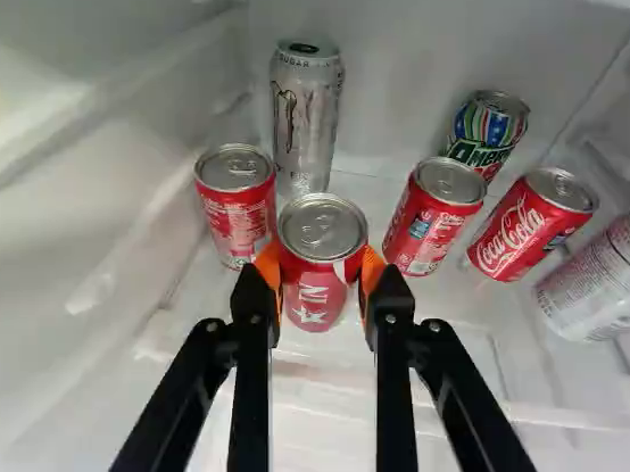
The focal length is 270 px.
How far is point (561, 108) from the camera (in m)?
0.292
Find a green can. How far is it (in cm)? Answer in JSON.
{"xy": [487, 134], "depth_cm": 26.3}
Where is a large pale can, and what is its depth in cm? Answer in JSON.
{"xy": [623, 280], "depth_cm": 17.7}
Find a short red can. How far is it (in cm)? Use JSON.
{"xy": [238, 210], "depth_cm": 19.0}
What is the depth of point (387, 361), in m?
0.108
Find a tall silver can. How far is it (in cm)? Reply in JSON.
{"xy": [305, 115], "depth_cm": 23.7}
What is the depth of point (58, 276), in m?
0.130
